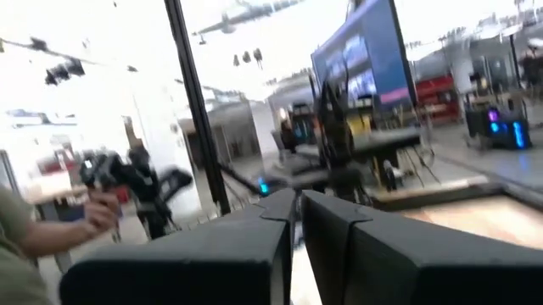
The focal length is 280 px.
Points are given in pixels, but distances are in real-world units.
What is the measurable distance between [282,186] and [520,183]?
3.211 meters

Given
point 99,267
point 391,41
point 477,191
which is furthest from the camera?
point 391,41

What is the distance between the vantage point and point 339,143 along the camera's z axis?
688mm

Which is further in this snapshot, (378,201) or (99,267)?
(378,201)

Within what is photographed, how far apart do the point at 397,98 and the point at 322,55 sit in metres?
0.599

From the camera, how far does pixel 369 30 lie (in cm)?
107.7

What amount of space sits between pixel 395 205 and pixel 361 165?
14.8 centimetres

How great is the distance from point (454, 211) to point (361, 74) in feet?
2.386

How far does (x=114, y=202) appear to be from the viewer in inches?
27.13

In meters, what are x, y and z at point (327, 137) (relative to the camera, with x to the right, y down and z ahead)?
(0.140, -0.041, 0.681)

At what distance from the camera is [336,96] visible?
1.963 feet

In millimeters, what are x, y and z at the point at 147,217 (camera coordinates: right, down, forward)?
(-361, 183, 795)

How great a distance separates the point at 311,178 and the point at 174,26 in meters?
0.711

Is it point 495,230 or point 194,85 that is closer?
point 495,230

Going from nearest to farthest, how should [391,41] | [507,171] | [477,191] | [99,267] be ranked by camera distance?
1. [99,267]
2. [477,191]
3. [391,41]
4. [507,171]

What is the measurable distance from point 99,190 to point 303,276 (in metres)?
0.524

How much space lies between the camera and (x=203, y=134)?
2.628 feet

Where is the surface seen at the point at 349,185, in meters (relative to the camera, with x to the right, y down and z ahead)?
(0.208, 0.081, 0.728)

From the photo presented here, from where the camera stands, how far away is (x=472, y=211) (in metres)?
0.629

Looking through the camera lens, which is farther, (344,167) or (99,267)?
(344,167)

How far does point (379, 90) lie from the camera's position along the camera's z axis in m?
1.094

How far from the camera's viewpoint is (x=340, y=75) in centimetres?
135.3

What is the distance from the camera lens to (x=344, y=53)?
50.35 inches
